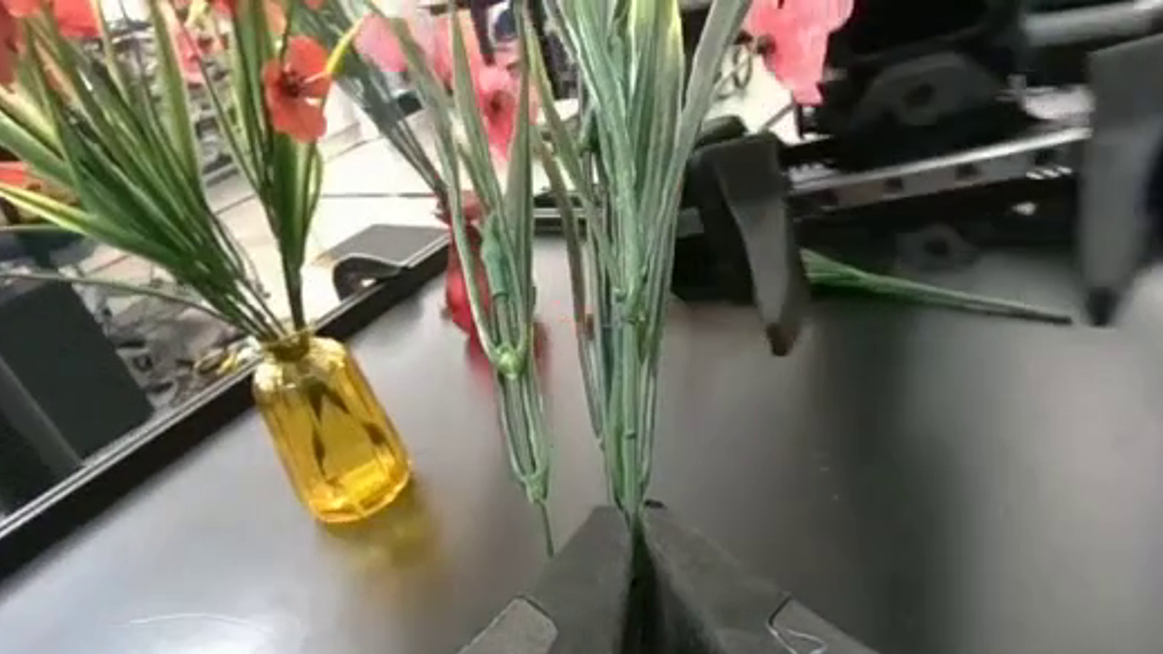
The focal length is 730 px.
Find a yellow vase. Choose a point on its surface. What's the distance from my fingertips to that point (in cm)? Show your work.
Where the fingertips would meet: at (634, 537), depth ≈ 11.0 cm
Yellow vase: at (328, 424), depth ≈ 38.3 cm
Forward = object depth - fingertip depth = 38.3 - 11.0 = 27.3 cm
Right of the fingertips ≈ -13.6 cm
Down from the fingertips ≈ -1.2 cm
Total distance = √(forward² + right² + down²) = √(27.3² + (-13.6)² + (-1.2)²) = 30.5 cm
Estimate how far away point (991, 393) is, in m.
0.366
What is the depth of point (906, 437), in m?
0.355
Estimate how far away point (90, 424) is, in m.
2.490
